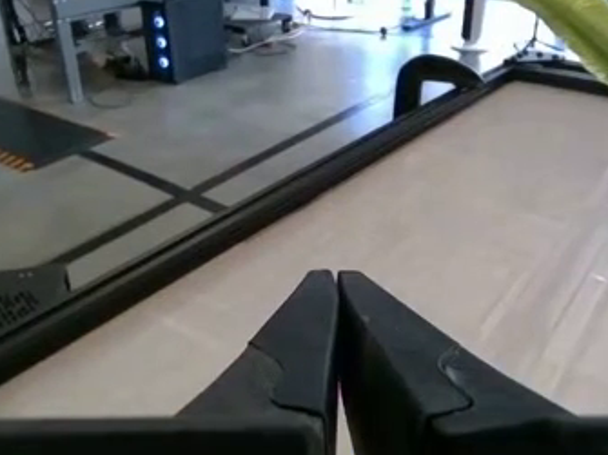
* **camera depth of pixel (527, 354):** 339 millimeters
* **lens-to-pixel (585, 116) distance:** 643 millimeters
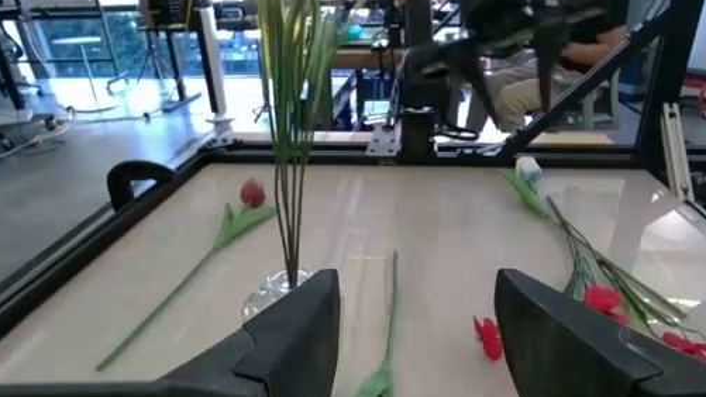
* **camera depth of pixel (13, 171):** 2985 millimeters
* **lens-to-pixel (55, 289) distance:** 481 millimeters
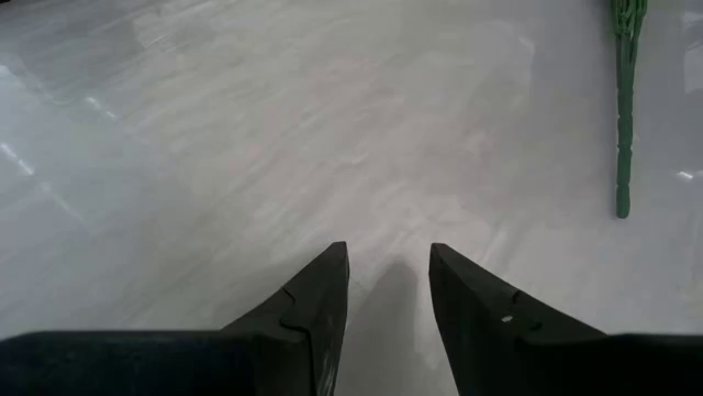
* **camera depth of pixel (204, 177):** 114 millimeters
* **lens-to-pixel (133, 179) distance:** 106 millimeters
